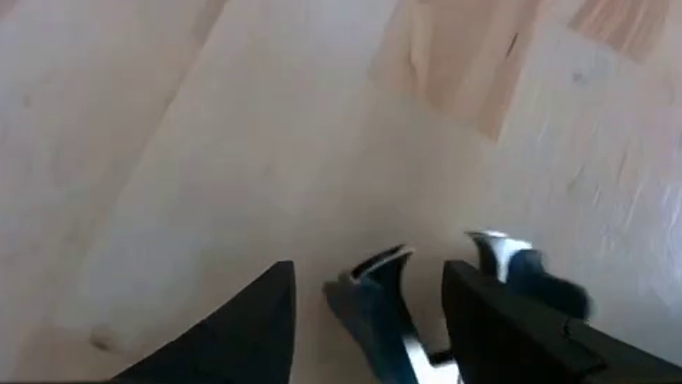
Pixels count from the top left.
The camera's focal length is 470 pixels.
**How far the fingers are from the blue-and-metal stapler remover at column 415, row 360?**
Close to 0.018 m.

